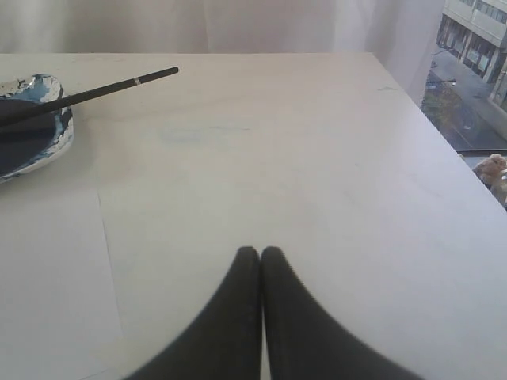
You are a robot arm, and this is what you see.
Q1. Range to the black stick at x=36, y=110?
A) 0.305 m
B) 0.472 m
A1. B) 0.472 m

